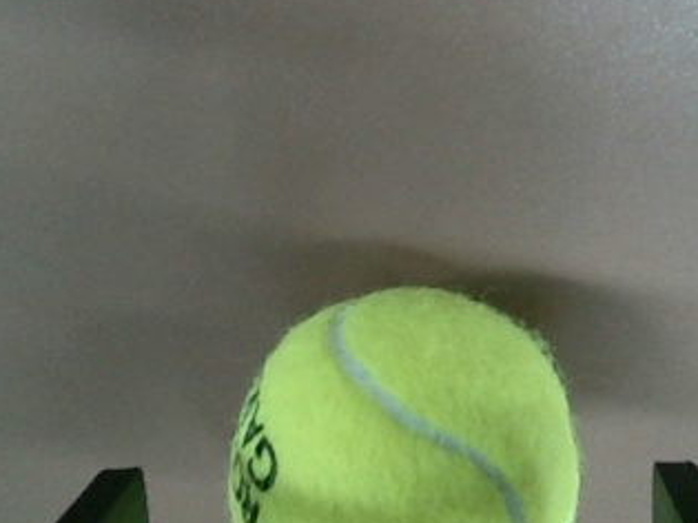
1. How distant is the point at column 550, row 91 from the point at column 105, row 236?
1. 55 millimeters
2. 350 millimeters
3. 103 millimeters
4. 190 millimeters
3. 103 millimeters
2. Can you tell how far the point at column 220, row 326 is from the camera?
1. 203 millimeters
2. 100 millimeters
3. 410 millimeters
1. 203 millimeters
3. Estimate the camera's range to the point at column 105, row 236.
1. 108 millimeters
2. 363 millimeters
3. 198 millimeters
3. 198 millimeters
4. How far apart, point to point, are the point at column 145, row 207 and the point at column 614, row 165?
1. 174 millimeters
2. 36 millimeters
3. 103 millimeters
4. 60 millimeters
3. 103 millimeters
5. distance from the point at column 52, row 138 to the point at column 220, row 326?
1. 474 millimeters
2. 55 millimeters
3. 113 millimeters
4. 231 millimeters
2. 55 millimeters
6. From where this photo was taken, how far away is the point at column 52, row 138?
1. 404 millimeters
2. 854 millimeters
3. 1805 millimeters
4. 191 millimeters
4. 191 millimeters
7. camera to the point at column 550, row 91 distance pls
1. 366 millimeters
2. 174 millimeters
2. 174 millimeters
